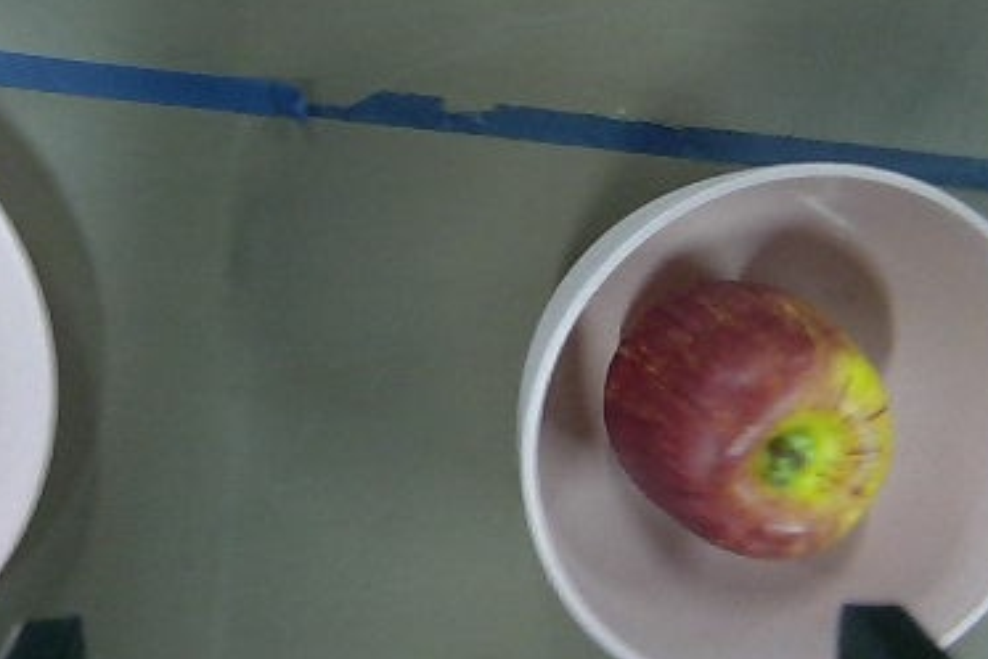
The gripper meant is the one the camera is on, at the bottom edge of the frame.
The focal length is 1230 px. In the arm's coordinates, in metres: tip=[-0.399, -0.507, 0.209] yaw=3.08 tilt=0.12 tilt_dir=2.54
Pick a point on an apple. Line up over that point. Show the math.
Apple: at (748, 411)
Where the gripper would land: (324, 277)
Gap right in the image ~ 0.109 m
Gap up in the image ~ -0.027 m
Image right, in the arm's axes = (cos(yaw), sin(yaw)) = (cos(3.08), sin(3.08)) = (-0.998, 0.062)
Image up, in the arm's axes = (-sin(yaw), cos(yaw)) = (-0.062, -0.998)
Move = gap right * image right + gap up * image up = 0.109 * (-0.998, 0.062) + (-0.027) * (-0.062, -0.998) = (-0.107, 0.034) m
Goal = tip + move = (-0.399, -0.507) + (-0.107, 0.034) = (-0.506, -0.473) m
Distance to move = sqrt((-0.107)**2 + 0.034**2) = 0.112 m
Already lined up (within 0.02 m)? 0.112 >= 0.02, so no
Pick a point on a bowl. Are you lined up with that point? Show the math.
Bowl: at (899, 263)
Where the gripper would land: (324, 277)
Gap right in the image ~ 0.164 m
Gap up in the image ~ 0.006 m
Image right, in the arm's axes = (cos(yaw), sin(yaw)) = (cos(3.08), sin(3.08)) = (-0.998, 0.062)
Image up, in the arm's axes = (-sin(yaw), cos(yaw)) = (-0.062, -0.998)
Move = gap right * image right + gap up * image up = 0.164 * (-0.998, 0.062) + 0.006 * (-0.062, -0.998) = (-0.164, 0.004) m
Goal = tip + move = (-0.399, -0.507) + (-0.164, 0.004) = (-0.563, -0.503) m
Distance to move = sqrt((-0.164)**2 + 0.004**2) = 0.164 m
Lined up (within 0.02 m)? 0.164 >= 0.02, so no
